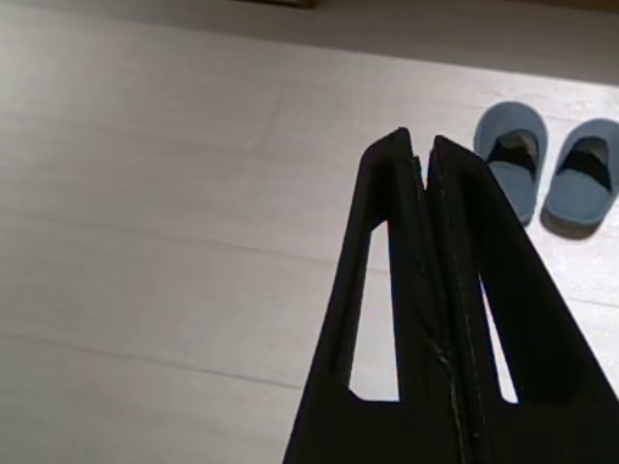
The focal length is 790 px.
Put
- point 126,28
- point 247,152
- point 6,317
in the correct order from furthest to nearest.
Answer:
point 126,28
point 247,152
point 6,317

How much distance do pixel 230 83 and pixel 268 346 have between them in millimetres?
546

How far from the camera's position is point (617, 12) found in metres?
1.506

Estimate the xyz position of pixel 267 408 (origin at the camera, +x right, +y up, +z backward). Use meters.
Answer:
(-0.044, -0.190, -0.874)

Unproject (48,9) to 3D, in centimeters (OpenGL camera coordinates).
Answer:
(-48.1, 41.5, -146.7)

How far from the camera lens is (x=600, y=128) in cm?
117.1

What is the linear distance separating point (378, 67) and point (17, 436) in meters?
0.825

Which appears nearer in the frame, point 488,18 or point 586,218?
point 586,218

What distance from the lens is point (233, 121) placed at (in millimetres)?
1240

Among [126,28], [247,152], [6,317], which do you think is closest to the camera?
[6,317]

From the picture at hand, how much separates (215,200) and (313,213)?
0.140 meters

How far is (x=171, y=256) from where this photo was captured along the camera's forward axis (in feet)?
3.398

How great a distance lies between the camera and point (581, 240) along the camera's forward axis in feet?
3.487

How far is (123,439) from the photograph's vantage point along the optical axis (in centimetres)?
84.7

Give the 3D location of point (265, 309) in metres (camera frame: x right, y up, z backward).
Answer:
(-0.052, -0.093, -0.974)

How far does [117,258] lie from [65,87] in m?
0.406

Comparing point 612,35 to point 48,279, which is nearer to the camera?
point 48,279

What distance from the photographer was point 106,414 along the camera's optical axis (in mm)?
868

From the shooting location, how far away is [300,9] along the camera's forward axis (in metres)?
1.491

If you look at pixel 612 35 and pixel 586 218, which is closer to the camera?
pixel 586 218

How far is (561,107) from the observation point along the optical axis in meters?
1.282

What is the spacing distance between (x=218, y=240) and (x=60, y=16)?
25.77 inches

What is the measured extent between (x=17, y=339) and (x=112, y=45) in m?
0.637
